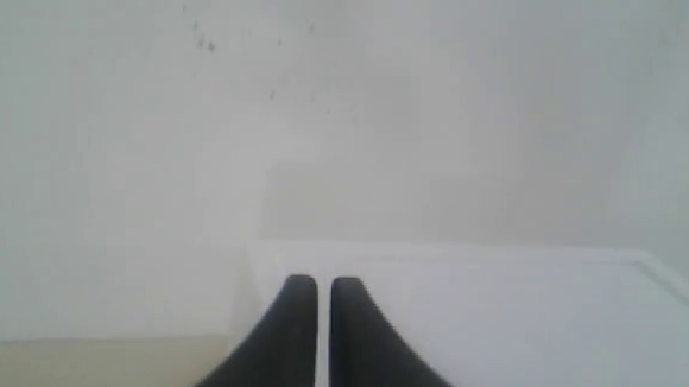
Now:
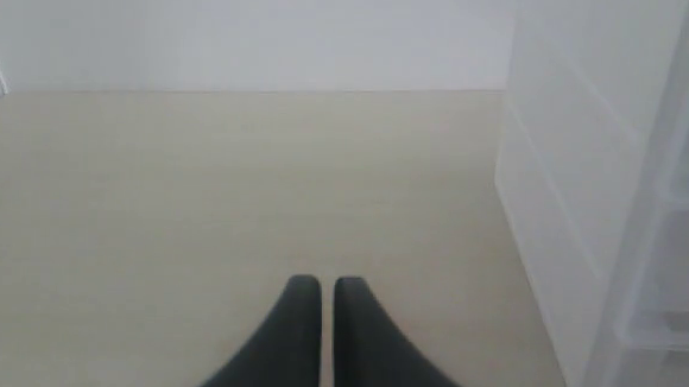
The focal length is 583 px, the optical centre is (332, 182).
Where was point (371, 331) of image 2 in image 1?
on the gripper
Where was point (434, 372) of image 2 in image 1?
on the gripper
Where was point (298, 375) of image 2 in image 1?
on the gripper
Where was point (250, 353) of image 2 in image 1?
on the gripper
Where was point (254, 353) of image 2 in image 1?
on the gripper
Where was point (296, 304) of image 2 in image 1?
on the gripper
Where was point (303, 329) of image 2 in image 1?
on the gripper
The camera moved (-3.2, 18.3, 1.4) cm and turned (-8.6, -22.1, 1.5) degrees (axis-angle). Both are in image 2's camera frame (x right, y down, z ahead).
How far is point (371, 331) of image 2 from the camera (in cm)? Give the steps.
Same point in image 1: it moves with the camera, so can't triangulate
Estimated depth ≈ 9.2 cm
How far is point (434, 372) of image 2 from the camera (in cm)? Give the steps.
Same point in image 1: it moves with the camera, so can't triangulate
Estimated depth ≈ 8.1 cm
